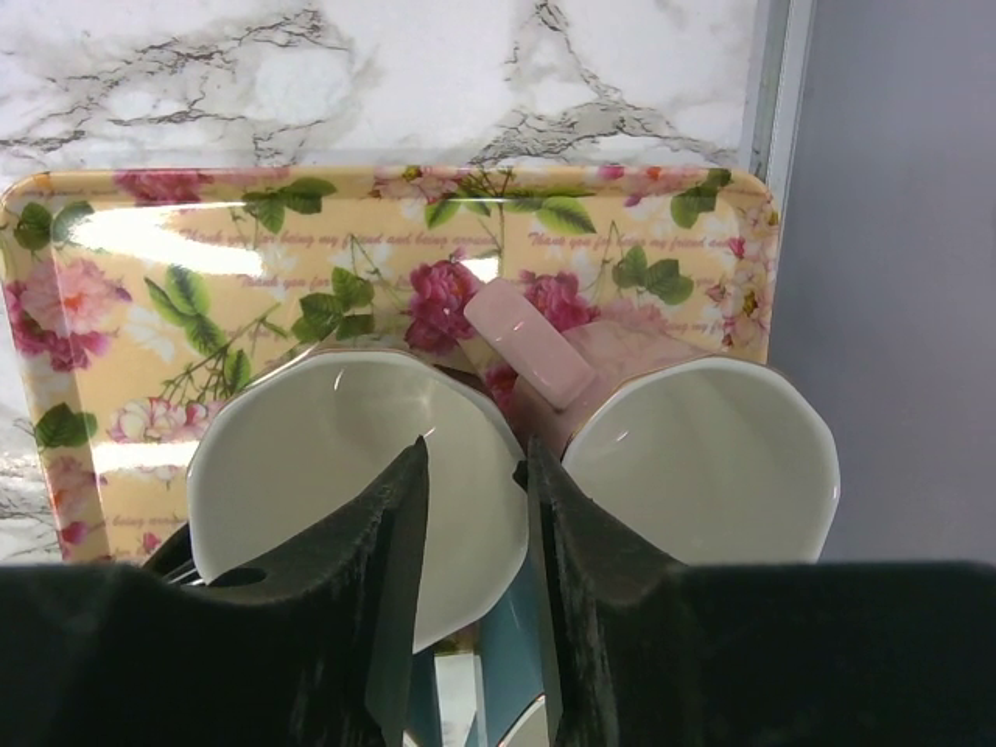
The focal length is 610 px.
Estimate how far the floral tray at column 157, row 287 sits to the left or right of the gripper tips. (in cm) Reply in plain English. -> Just about 12.8 cm left.
Depth to the floral tray at column 157, row 287, please. (in cm) Reply in plain English. -> Its depth is about 23.7 cm.
which way to nudge the arm for the pink cup at column 718, row 494, left or right
Reply in plain English. -> Right, I think.
I need the approach-axis distance from the fingertips to the pink cup at column 718, row 494. (in cm) Reply in plain English. -> 1.7 cm forward.
